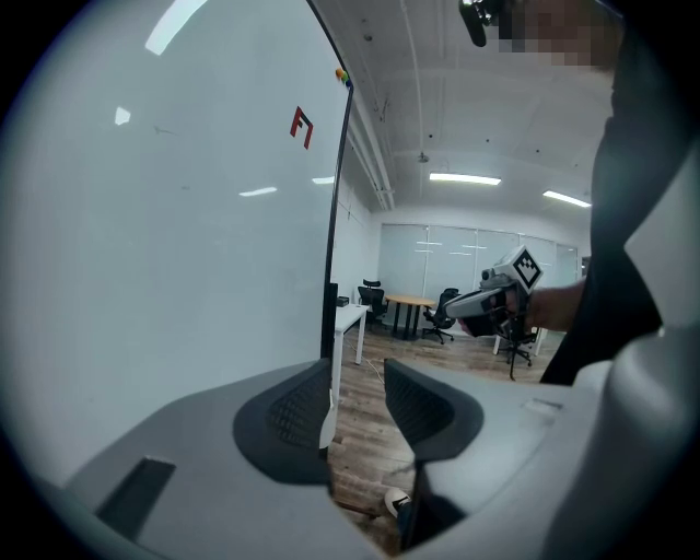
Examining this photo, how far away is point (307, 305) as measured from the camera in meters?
0.282

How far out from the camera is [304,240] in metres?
0.254

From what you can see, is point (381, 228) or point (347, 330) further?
point (381, 228)

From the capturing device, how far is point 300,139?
0.199 meters

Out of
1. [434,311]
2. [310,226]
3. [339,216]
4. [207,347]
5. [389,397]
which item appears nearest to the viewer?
[389,397]

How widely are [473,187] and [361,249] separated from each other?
3159 mm

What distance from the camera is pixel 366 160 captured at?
205.5 cm

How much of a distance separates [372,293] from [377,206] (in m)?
2.103

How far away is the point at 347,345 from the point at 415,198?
3491mm

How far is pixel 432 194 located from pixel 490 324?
4.144 m

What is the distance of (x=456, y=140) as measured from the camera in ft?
7.203

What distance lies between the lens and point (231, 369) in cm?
14.0

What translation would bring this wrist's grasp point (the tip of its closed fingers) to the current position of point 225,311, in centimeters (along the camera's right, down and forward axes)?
(-13.1, -2.2, 2.6)

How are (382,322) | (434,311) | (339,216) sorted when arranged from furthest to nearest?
(382,322)
(434,311)
(339,216)

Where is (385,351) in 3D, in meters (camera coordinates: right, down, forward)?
(0.516, 1.134, 2.429)

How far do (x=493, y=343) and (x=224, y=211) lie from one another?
4.205m

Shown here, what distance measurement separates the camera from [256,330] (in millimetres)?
175

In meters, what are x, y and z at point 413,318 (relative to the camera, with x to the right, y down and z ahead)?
(1.311, 0.848, 3.351)

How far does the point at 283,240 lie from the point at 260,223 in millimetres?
44

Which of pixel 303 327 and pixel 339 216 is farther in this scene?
pixel 339 216

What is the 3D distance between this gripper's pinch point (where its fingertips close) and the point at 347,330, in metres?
3.203

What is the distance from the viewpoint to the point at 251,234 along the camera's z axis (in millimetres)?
158

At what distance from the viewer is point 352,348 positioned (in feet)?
8.058

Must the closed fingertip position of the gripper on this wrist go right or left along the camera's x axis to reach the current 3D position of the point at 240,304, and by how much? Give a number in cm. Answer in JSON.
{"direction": "left", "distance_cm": 12.5}

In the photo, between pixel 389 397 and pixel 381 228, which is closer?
pixel 389 397

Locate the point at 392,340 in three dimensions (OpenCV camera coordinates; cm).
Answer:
(72.1, 112.4, 286.0)

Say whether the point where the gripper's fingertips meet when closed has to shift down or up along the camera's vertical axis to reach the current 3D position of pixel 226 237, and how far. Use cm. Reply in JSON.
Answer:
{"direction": "up", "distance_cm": 9.2}
